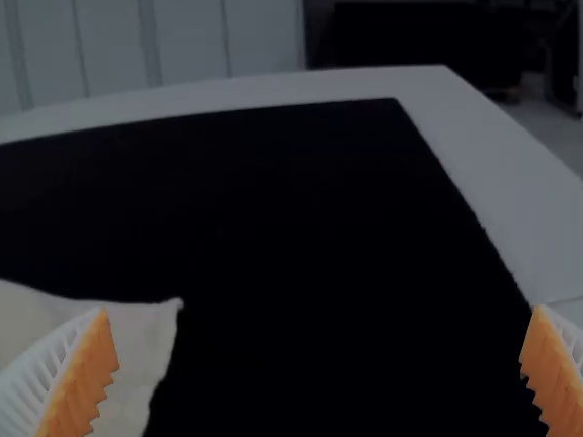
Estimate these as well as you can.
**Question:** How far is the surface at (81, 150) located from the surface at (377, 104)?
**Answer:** About 45.9 centimeters.

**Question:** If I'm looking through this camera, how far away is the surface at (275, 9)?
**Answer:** About 337.7 centimeters.

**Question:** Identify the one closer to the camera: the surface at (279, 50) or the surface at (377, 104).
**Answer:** The surface at (377, 104).

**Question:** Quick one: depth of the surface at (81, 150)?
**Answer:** About 77.5 centimeters.

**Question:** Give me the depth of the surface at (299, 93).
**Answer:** About 95.5 centimeters.

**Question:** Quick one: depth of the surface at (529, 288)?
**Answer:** About 43.5 centimeters.

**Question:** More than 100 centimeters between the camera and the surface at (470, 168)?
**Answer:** No.

